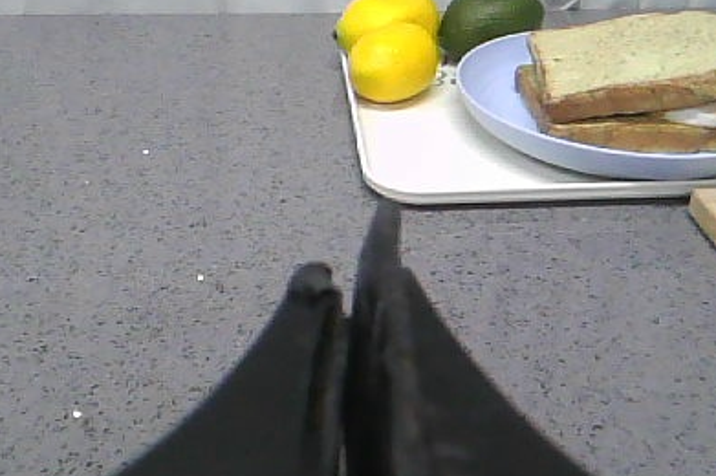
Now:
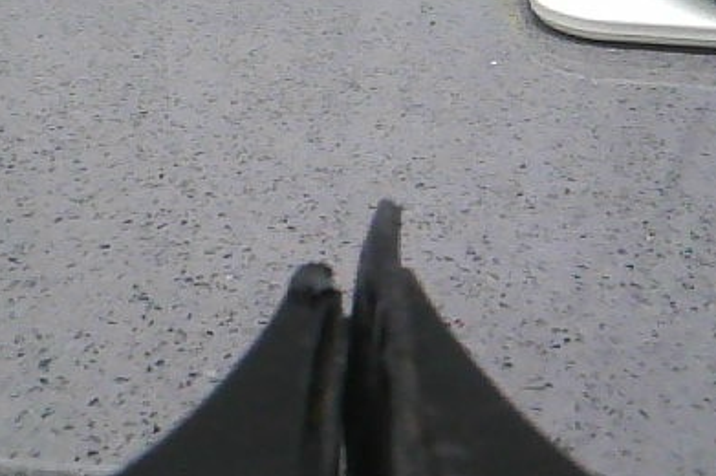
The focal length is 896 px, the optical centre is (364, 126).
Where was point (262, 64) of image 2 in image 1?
[139, 272]
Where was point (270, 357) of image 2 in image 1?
on the gripper
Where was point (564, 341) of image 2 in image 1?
out of view
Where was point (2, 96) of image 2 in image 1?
out of view
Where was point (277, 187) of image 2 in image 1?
[158, 413]
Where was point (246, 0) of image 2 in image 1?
[120, 192]
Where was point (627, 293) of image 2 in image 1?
out of view
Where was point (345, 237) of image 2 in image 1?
hidden
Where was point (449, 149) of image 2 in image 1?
hidden
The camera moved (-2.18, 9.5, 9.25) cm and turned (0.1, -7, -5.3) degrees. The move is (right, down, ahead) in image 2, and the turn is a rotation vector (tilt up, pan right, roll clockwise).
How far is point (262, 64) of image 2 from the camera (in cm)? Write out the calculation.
Same point in image 1: (139, 272)
Lens distortion: small
Without the rotation = (139, 272) rotated by (-0.1, 7, 5.3) degrees = (240, 254)
Shift in y = 254 - 64 = 190 px
Pixels from centre = 254 - 126 = 128 px
Depth = (focal length * move down - pixels from centre * move ahead) / shift = (896 * 9.5 - 128 * 9.25) / 190 = (8512 - 1184) / 190 = 7328 / 190 = 38.6 cm
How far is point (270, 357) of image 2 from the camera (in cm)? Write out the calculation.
Same point in image 1: it moves with the camera, so can't triangulate
Estimated depth ≈ 9.0 cm
